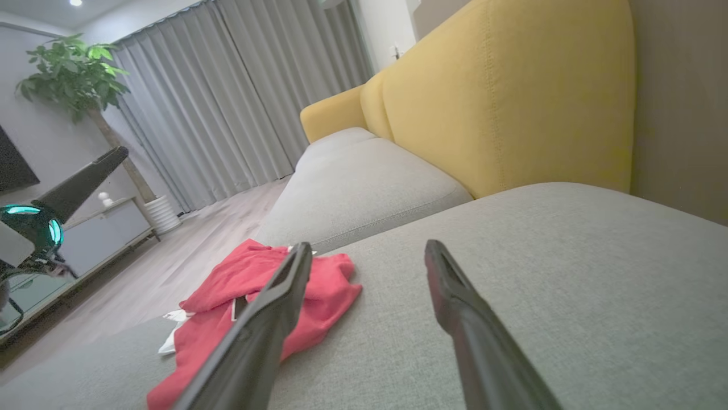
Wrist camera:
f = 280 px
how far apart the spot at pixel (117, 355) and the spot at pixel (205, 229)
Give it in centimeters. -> about 241.0 cm
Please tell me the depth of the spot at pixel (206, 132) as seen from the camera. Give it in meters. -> about 3.370 m
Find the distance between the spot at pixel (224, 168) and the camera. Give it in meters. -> about 3.548 m
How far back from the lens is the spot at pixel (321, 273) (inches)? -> about 12.7 in
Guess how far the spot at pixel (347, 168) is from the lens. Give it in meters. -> about 0.974 m
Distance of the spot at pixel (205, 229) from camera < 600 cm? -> yes
